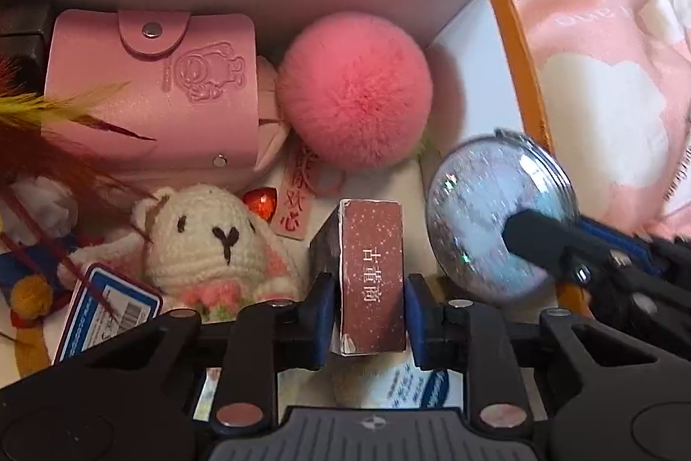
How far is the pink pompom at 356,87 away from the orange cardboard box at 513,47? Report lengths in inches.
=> 3.1 in
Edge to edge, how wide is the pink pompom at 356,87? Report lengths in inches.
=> 3.2 in
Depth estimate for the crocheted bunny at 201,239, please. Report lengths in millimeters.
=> 178 mm
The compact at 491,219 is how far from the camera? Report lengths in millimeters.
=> 181 mm
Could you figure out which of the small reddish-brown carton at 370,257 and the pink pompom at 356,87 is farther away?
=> The pink pompom
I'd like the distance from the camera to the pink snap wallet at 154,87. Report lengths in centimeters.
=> 18.5 cm
